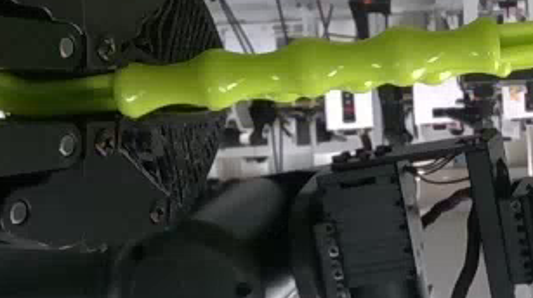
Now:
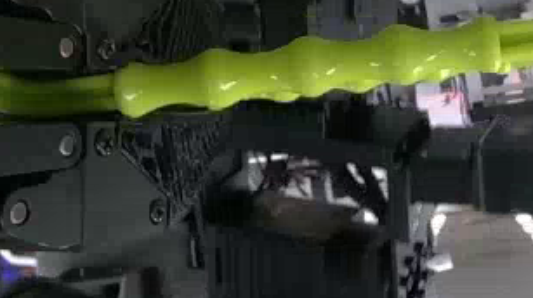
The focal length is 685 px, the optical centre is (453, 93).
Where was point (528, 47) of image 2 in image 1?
moved
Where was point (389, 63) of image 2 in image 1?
moved
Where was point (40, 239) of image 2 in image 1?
on the gripper
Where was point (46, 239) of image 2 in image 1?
on the gripper
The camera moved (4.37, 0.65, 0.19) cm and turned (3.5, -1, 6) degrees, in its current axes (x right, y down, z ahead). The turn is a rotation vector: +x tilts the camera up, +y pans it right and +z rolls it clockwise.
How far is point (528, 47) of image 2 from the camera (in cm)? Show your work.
In image 1: it moved, so can't triangulate
Estimated depth ≈ 16.1 cm
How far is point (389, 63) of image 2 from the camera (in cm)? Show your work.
In image 1: it moved, so can't triangulate
Estimated depth ≈ 15.1 cm
